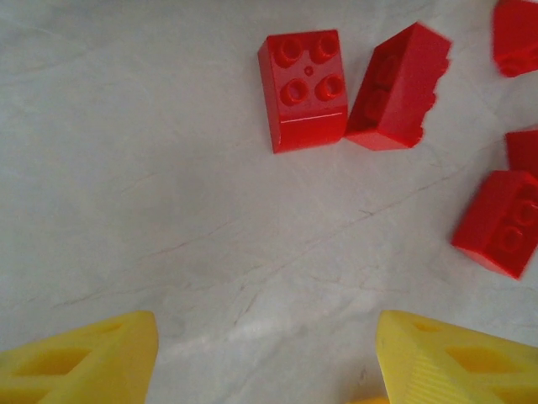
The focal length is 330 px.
- What's the forward offset of the curved glossy red plastic brick located at column 496, row 233 from the fingertips along the tool axis? No need to be exact.
- Roughly 0.07 m ahead of the tips.
- Along the approach direction, how far is the red studded plastic brick located at column 301, row 71 past the fingertips? No need to be exact.
- Still 0.08 m.
- What is the fingertip distance to the small red lego located at column 522, row 142? No need to be exact.
- 0.18 m from the fingertips.
